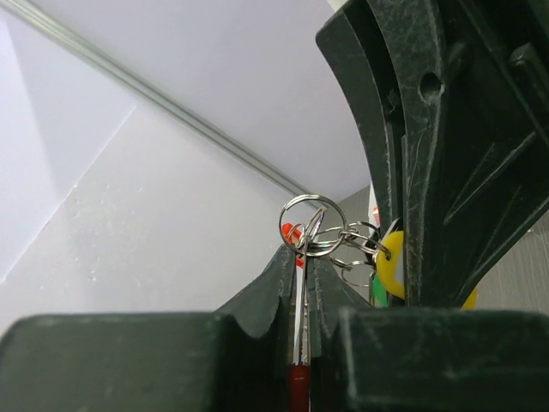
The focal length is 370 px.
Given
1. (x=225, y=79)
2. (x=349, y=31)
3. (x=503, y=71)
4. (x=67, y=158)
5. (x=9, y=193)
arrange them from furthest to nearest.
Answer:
(x=225, y=79), (x=67, y=158), (x=9, y=193), (x=349, y=31), (x=503, y=71)

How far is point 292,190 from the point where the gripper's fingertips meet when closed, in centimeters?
93.2

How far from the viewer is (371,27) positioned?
0.136 m

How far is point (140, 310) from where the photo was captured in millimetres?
756

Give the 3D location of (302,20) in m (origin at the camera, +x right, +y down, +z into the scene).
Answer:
(0.054, -0.352, 0.699)

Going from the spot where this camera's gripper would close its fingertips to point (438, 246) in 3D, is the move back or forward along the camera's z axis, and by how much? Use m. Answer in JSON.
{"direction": "back", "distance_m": 0.032}

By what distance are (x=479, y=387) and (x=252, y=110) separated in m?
0.917

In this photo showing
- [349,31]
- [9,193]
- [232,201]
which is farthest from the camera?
[232,201]

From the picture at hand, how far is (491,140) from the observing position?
0.424 ft

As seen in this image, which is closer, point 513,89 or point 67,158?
point 513,89

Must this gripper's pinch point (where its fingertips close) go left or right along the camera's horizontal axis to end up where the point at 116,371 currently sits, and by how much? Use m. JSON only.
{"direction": "left", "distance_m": 0.024}

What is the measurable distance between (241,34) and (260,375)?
2.635 feet

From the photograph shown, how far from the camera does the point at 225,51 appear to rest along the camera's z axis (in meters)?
0.803

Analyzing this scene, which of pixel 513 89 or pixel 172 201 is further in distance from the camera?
pixel 172 201

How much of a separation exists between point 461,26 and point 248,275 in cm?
84.1

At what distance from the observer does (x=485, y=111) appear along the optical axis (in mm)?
128

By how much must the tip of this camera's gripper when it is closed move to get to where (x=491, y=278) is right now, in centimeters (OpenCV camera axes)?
(31.8, 9.1, 38.3)

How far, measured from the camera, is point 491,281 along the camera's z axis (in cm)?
52.8

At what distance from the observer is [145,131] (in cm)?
89.4

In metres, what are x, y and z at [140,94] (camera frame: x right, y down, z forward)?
(-0.319, -0.266, 0.915)

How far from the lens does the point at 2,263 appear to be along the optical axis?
0.664m

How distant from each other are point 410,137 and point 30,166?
2.607 feet

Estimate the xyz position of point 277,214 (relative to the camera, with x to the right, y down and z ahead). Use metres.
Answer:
(0.011, 0.023, 1.033)

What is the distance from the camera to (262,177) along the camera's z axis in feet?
3.440

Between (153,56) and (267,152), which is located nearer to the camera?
(153,56)

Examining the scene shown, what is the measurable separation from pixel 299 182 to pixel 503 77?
3.114 ft

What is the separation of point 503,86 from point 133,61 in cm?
92.0
